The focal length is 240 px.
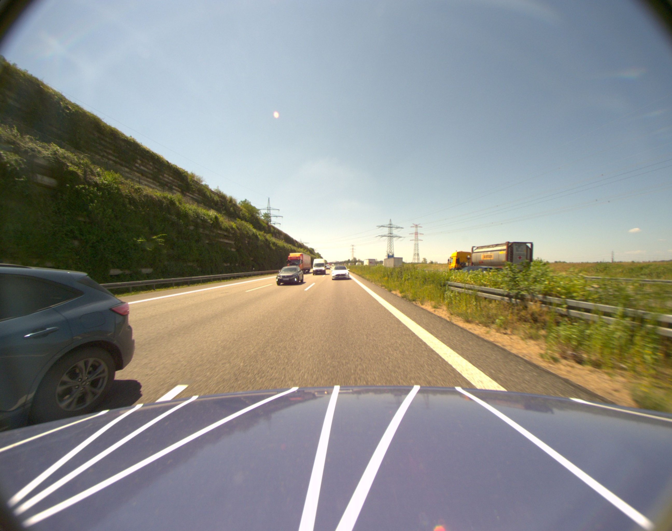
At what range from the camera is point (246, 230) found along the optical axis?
45.3 m

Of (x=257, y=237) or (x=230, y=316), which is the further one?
(x=257, y=237)

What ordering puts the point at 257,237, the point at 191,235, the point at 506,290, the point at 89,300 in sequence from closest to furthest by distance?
the point at 89,300, the point at 506,290, the point at 191,235, the point at 257,237

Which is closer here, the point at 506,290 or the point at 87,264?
the point at 506,290

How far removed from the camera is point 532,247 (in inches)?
827

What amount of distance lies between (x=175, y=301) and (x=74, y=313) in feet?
35.7

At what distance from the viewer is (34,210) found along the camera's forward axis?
1310 centimetres

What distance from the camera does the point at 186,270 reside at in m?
24.8

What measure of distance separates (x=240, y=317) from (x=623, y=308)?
906cm

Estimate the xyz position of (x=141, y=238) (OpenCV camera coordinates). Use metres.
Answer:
(-15.99, -2.42, 19.26)

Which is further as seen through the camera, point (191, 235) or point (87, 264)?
point (191, 235)

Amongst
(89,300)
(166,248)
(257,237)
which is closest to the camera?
(89,300)

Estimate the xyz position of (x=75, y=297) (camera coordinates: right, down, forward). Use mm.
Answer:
(-2915, 330, 2631)

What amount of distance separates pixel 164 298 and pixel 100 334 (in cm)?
1315

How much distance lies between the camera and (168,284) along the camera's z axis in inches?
825

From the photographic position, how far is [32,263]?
12.4 meters

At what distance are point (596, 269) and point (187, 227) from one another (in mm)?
44040

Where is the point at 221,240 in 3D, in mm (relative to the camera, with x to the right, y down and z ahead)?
(-17162, -4121, 34984)

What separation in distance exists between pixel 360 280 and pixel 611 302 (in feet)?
64.8

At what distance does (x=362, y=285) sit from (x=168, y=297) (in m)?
12.6

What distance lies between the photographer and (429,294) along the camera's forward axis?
943 centimetres

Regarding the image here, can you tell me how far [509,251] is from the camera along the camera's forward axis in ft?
74.6

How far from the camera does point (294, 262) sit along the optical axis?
146 ft
